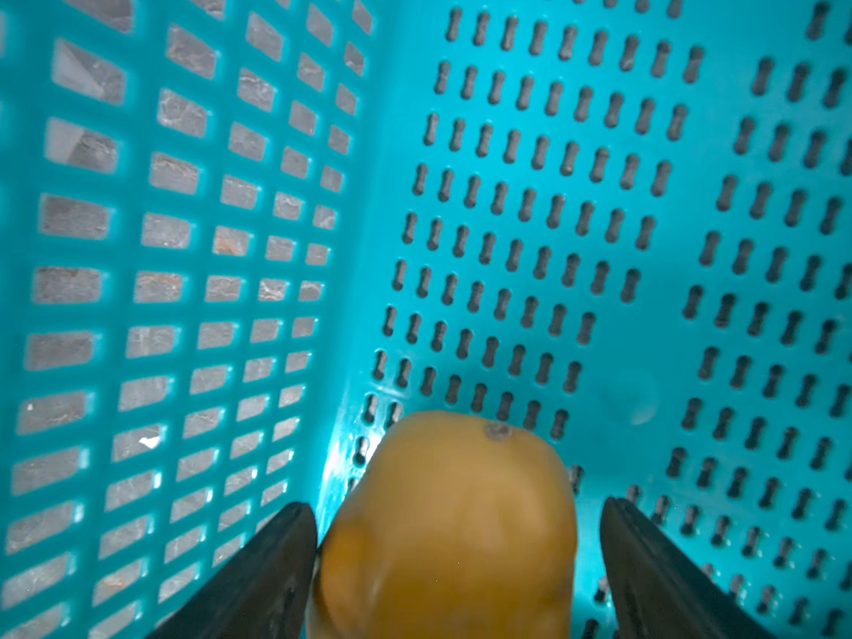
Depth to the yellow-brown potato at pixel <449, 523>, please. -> 79 millimeters
